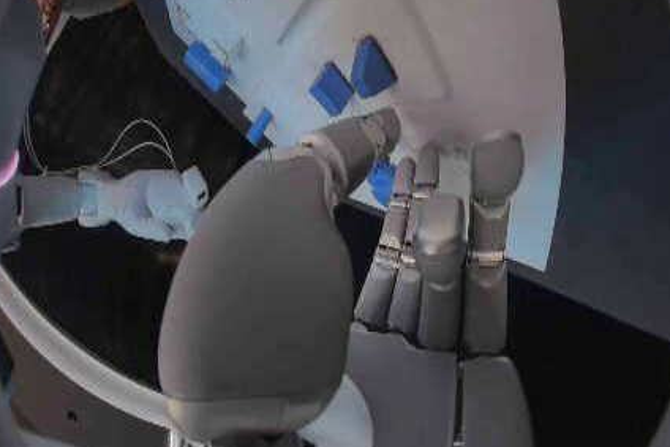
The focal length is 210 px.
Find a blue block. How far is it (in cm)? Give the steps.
Position in the image: (372, 75)
Edge pixels: (356, 50), (381, 91)
Apparent size = √((381 − 356)² + (91 − 50)²) = 48 px
Actual size ≈ 2.1 cm
Distance = focal length × actual size / apparent size = 210 × 2.1 / 48 = 9.2 cm
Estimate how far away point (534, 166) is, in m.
0.089
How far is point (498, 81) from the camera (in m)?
0.073
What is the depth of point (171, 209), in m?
0.337
